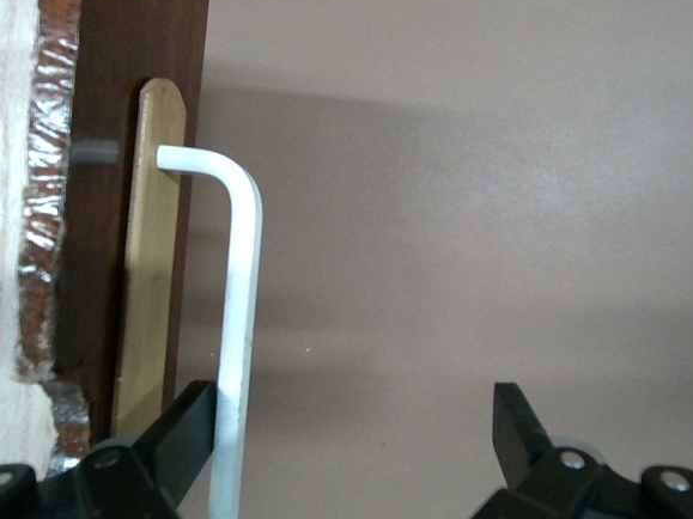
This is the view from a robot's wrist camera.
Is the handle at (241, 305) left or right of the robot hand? left
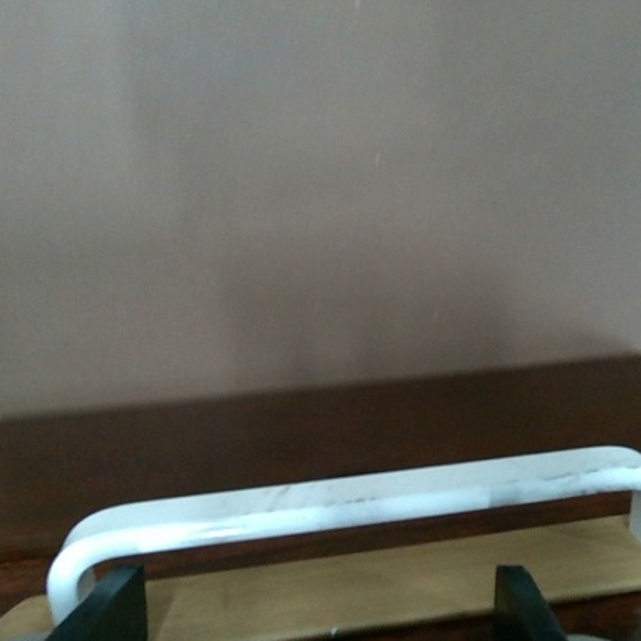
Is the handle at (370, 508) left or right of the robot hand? right
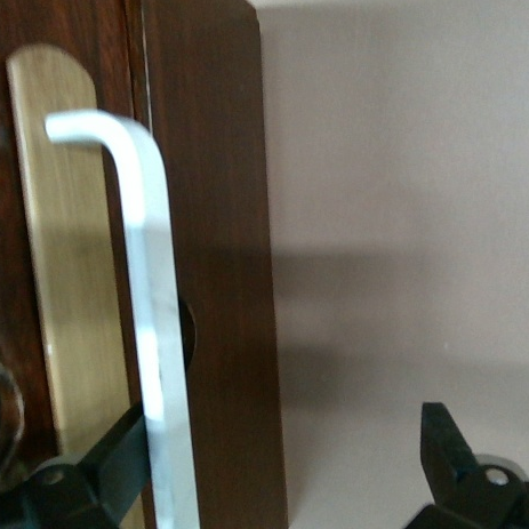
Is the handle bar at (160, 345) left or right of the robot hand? left
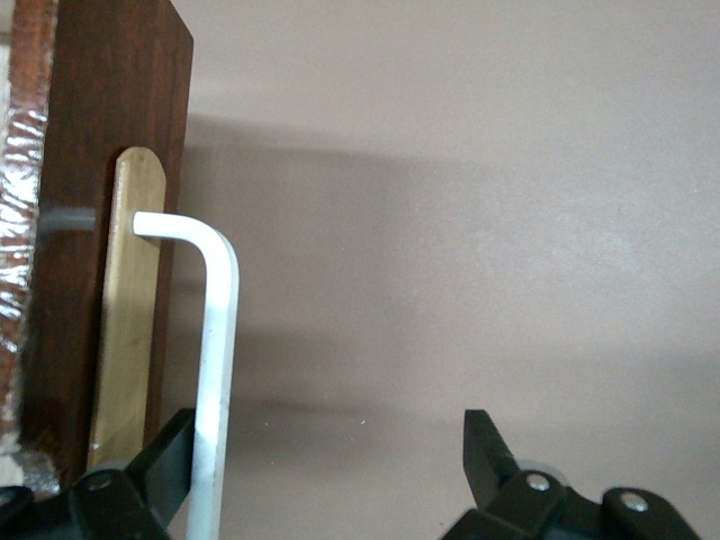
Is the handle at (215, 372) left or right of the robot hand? left
